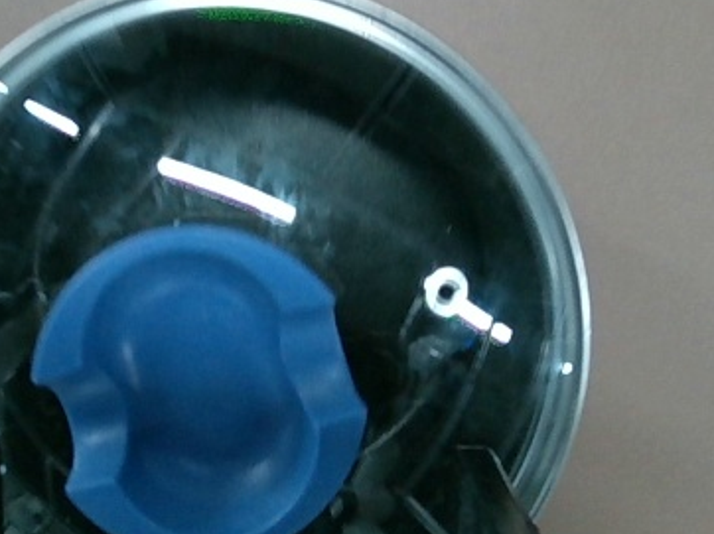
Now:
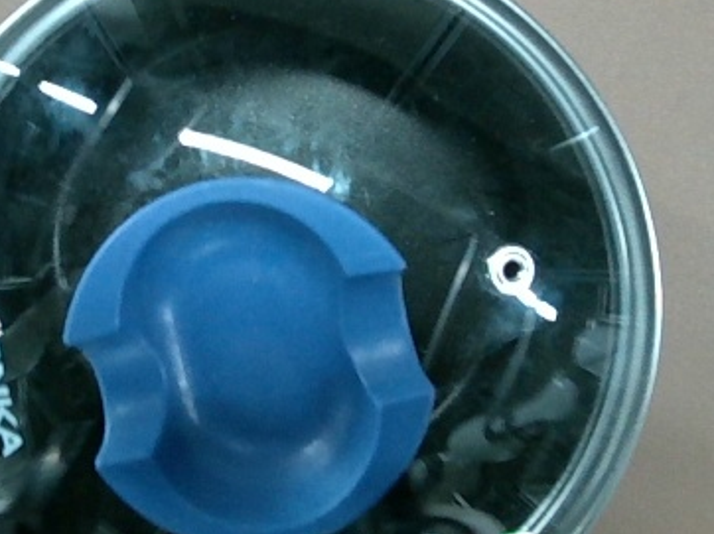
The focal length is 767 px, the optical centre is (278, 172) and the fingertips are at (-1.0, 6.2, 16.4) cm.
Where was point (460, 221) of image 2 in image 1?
[402, 247]
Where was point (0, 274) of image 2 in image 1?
out of view
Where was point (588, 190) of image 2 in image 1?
[520, 220]
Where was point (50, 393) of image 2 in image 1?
[25, 404]
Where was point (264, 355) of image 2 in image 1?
[217, 384]
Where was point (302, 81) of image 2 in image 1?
[274, 112]
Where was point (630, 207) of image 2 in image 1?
[556, 235]
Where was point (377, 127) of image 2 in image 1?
[339, 157]
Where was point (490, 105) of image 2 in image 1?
[441, 139]
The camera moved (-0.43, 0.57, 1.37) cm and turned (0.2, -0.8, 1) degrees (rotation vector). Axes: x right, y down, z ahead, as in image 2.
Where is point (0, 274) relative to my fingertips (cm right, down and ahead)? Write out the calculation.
Same point in image 1: out of view, so can't triangulate
Depth by eye ≈ 16.7 cm
Right of the camera = (x - centre x) * depth / focal length = (0 - 278) * 16.7 / 767 = -6.1 cm
Down from the camera = (y - centre y) * depth / focal length = (274 - 172) * 16.7 / 767 = 2.2 cm
Offset = (right, down, depth) - fingertips = (-6.1, 2.2, 16.7) - (-1.0, 6.2, 16.4) = (-5.1, -4.0, 0.3) cm
Between the fingers? no
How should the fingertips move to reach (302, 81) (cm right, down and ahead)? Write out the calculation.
Same point in image 1: (274, 112)
Lens distortion: small
Corrected for the turn = (274, 112) rotated by (-0.2, 0.8, -1) degrees = (284, 115)
Disparity in y = 115 - 81 = 34 px
Pixels from centre = 115 - 172 = -57 px
Depth = (focal length * move down - pixels from centre * move ahead) / disparity = (767 * 0.57 - (-57) * 1.37) / 34 = (437.19 - (-78.09)) / 34 = 515.28 / 34 = 15.2 cm
Right of the camera = (x - centre x) * depth / focal length = (302 - 278) * 15.2 / 767 = 0.5 cm
Down from the camera = (y - centre y) * depth / focal length = (81 - 172) * 15.2 / 767 = -1.8 cm
Offset = (right, down, depth) - fingertips = (0.5, -1.8, 15.2) - (-1.0, 6.2, 16.4) = (1.5, -8.0, -1.2) cm
Between the fingers? no
